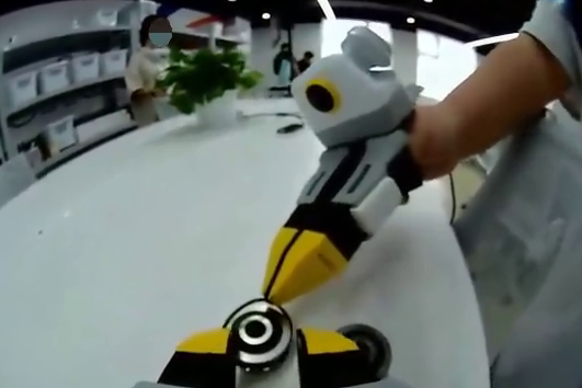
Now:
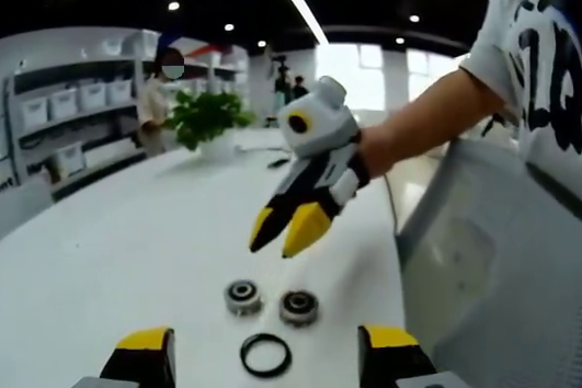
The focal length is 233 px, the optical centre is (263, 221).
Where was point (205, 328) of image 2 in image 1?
out of view
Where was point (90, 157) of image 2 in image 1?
[82, 131]
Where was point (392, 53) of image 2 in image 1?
[402, 32]
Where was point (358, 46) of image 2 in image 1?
[367, 23]
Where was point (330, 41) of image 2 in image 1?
[338, 16]
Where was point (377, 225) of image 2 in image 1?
[428, 212]
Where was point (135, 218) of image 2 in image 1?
[110, 195]
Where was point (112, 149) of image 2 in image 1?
[106, 122]
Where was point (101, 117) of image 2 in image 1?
[94, 90]
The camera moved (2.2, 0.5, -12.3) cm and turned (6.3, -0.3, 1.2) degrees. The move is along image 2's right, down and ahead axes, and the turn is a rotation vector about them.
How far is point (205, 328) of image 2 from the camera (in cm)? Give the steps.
Same point in image 1: out of view, so can't triangulate
Depth ≈ 22.2 cm
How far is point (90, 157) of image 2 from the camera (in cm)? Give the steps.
Same point in image 1: (82, 131)
Lens distortion: too large to triangulate
Depth ≈ 184.4 cm
